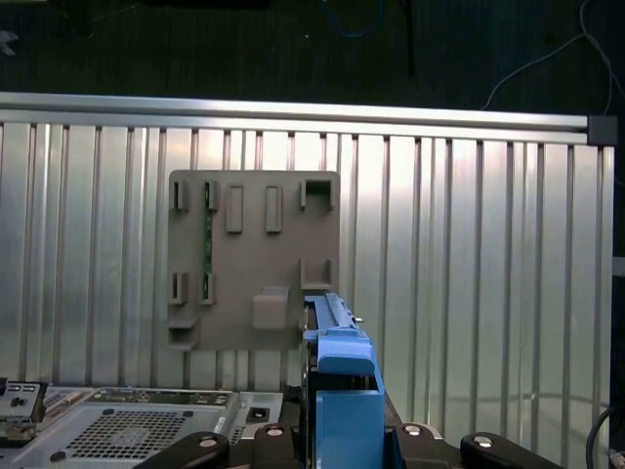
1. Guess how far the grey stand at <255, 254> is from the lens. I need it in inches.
18.3
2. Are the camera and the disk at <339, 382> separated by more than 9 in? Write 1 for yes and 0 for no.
0
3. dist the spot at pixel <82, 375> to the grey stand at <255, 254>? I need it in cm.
25.8
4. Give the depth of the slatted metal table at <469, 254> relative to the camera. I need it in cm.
48.6
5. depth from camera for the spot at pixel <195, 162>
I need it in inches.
18.8
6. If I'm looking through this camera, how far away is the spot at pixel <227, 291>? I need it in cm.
46.4
